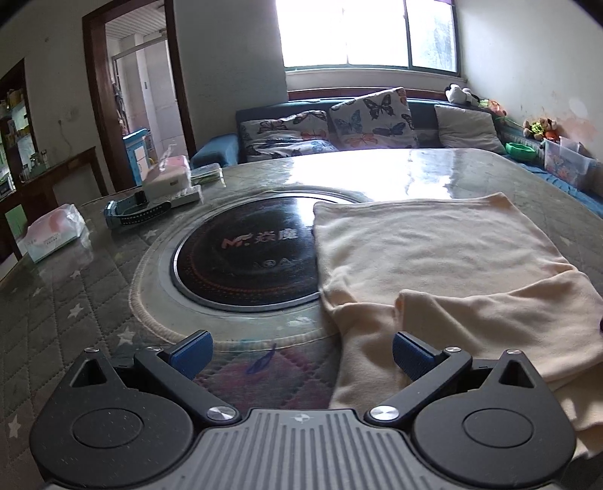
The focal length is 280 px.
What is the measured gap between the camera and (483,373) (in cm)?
7.8

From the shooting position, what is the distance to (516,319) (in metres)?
0.158

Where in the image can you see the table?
(57, 301)

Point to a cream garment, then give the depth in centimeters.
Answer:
(433, 248), 26.0 centimeters

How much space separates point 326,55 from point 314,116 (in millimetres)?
1174

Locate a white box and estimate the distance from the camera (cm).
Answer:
[170, 181], 44.1 cm

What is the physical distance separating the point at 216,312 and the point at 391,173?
15.09 inches

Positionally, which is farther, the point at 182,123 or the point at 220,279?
the point at 182,123

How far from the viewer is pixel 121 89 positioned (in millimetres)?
2814

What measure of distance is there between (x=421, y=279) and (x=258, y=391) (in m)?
0.159

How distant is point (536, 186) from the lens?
1.330 feet

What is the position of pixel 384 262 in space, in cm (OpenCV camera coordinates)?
(7.5, -0.3, 25.2)

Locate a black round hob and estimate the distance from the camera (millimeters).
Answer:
[245,256], 296 millimeters

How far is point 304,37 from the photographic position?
6.901 ft

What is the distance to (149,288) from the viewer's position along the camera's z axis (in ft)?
0.861

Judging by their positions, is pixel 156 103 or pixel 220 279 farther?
pixel 156 103

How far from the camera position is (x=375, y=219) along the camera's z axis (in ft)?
1.053

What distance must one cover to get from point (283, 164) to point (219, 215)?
0.765 feet

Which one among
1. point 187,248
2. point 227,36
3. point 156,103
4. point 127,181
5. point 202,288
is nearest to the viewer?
point 202,288

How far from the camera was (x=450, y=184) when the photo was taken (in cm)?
40.8

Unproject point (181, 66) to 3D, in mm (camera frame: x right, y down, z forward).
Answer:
(-921, -1515, 1582)
